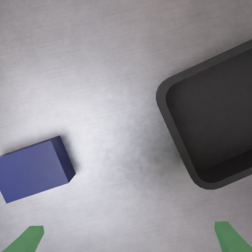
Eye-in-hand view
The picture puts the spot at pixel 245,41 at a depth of 15.2 cm.
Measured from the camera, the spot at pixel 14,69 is 16.9 cm away.
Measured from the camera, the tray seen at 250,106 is 15.6 cm away.
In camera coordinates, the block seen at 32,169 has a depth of 16.3 cm.
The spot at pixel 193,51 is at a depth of 15.6 cm.
